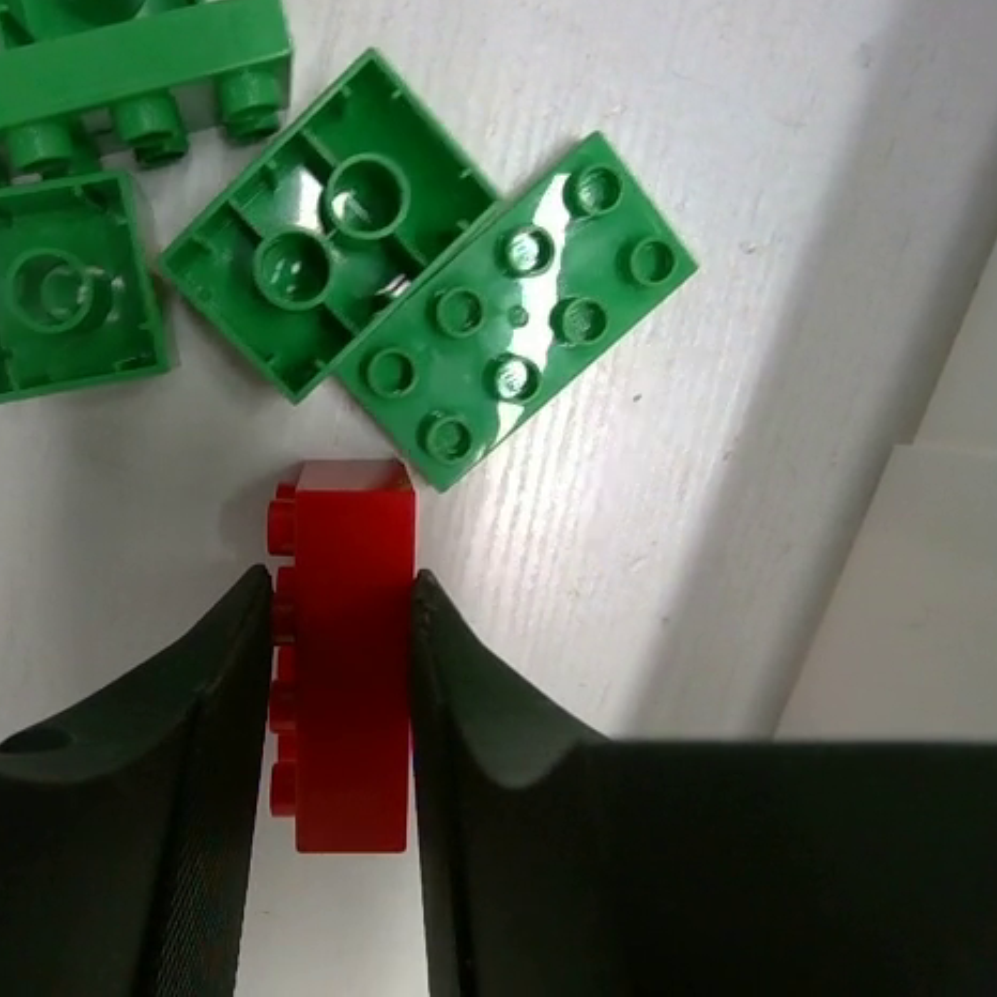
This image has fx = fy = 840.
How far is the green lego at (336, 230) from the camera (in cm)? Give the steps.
Real size: about 3.2 cm
Endpoints: (261, 155), (399, 293)
Apparent size = sqrt((399 - 261)^2 + (293 - 155)^2) = 195 px
Depth = focal length * real size / apparent size = 840 * 3.2 / 195 = 13.8 cm
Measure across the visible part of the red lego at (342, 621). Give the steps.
Real size: about 6.8 cm
Endpoints: (342, 463), (342, 852)
Apparent size = 852 - 463 = 389 px
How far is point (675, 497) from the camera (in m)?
0.170
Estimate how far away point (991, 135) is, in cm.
16.2
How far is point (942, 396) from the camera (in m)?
0.165
